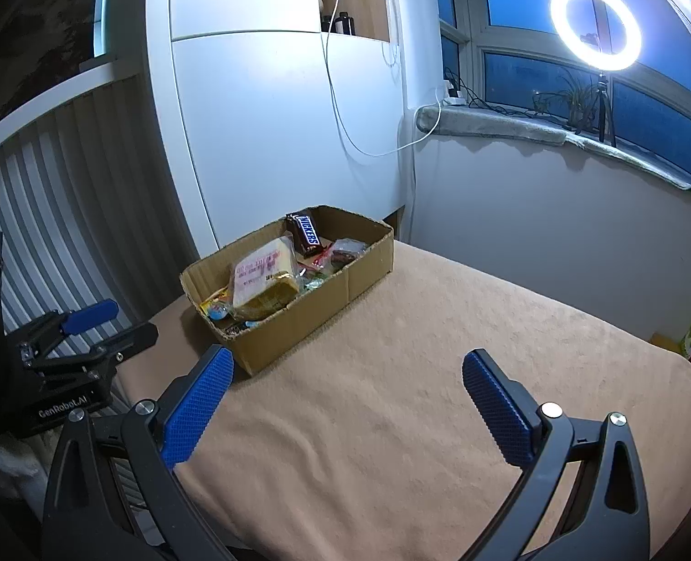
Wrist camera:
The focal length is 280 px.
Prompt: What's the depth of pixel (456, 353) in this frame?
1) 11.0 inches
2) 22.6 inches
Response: 1

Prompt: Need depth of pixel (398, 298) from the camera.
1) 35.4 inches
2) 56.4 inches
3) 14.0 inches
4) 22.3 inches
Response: 3

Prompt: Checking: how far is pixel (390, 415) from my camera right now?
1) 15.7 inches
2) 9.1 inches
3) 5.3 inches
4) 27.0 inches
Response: 2

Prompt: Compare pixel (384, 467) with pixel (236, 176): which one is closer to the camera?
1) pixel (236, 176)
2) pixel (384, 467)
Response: 2

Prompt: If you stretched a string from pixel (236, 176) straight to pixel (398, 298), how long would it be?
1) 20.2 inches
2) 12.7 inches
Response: 2

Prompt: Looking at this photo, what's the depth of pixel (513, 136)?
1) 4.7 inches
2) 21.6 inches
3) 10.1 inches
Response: 2

